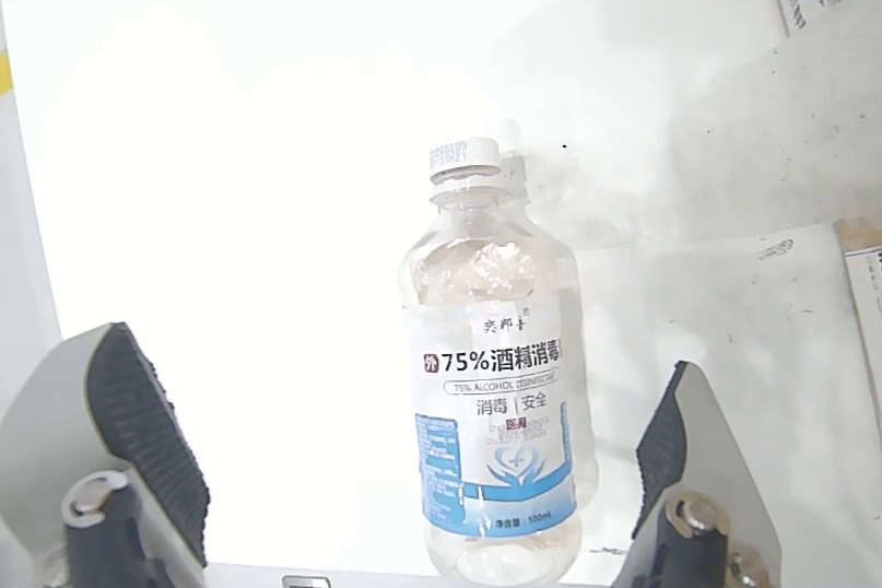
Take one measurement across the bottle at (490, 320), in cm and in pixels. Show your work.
Real size ≈ 17.4 cm
Edges: (473, 139), (517, 587)
Apparent size = sqrt((517 - 473)^2 + (587 - 139)^2) = 450 px
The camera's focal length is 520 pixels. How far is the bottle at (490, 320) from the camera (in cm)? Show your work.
Depth = focal length * real size / apparent size = 520 * 17.4 / 450 = 20.1 cm
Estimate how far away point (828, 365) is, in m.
0.203
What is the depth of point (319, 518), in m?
0.303
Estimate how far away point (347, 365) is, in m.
0.282
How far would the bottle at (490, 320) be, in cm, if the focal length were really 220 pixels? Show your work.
Depth = focal length * real size / apparent size = 220 * 17.4 / 450 = 8.5 cm
